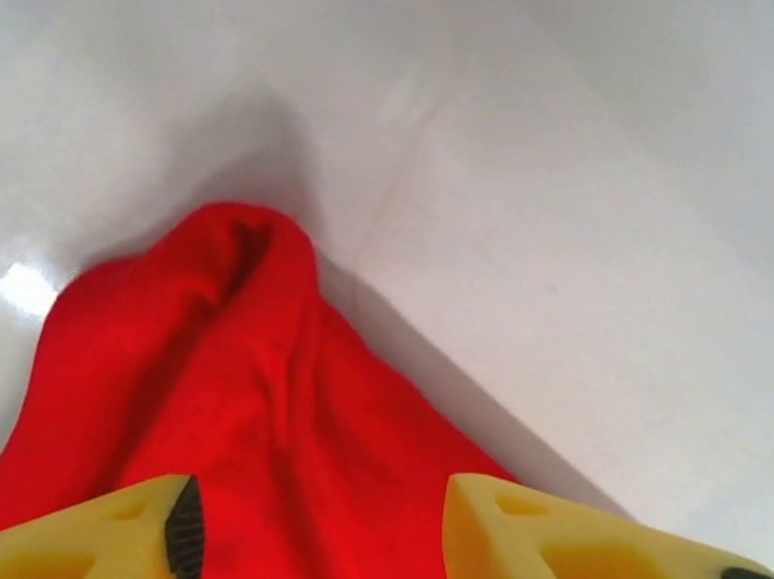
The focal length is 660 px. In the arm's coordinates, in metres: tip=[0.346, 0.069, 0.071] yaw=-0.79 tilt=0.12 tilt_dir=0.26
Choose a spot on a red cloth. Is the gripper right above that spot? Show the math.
Red cloth: at (196, 357)
Going straight down, the gripper lands at: (305, 355)
Offset right in the picture ≈ -0.023 m
Offset up in the picture ≈ 0.001 m
Picture right, in the arm's axes = (cos(yaw), sin(yaw)) = (cos(-0.79), sin(-0.79)) = (0.704, -0.710)
Picture up, in the arm's axes = (-sin(yaw), cos(yaw)) = (0.710, 0.704)
Move = offset right × picture right + offset up × picture up = -0.023 × (0.704, -0.710) + 0.001 × (0.710, 0.704) = (-0.015, 0.017) m
Goal = tip + move = (0.346, 0.069) + (-0.015, 0.017) = (0.331, 0.086) m
Length of the move = √((-0.015)² + 0.017²) = 0.023 m
Lined up (within 0.02 m)? 0.023 ≥ 0.02, so no
